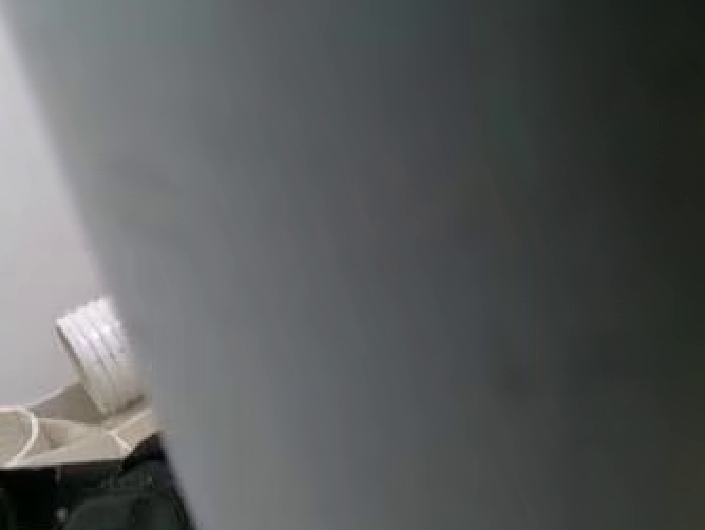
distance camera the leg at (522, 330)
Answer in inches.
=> 2 in
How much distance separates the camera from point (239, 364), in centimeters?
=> 6 cm
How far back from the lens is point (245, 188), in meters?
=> 0.05 m
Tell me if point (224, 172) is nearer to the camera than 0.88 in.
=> no
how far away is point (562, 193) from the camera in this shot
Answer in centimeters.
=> 5 cm
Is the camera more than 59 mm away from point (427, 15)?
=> no
